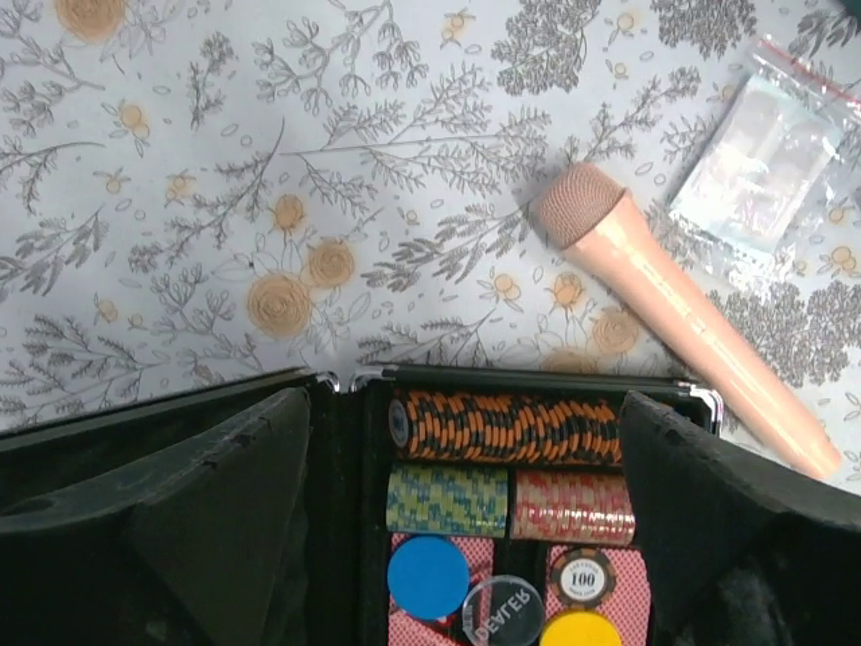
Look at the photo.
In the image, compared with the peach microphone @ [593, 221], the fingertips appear lower.
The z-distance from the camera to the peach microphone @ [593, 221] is 298 mm.
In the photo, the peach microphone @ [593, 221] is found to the right of the gripper.
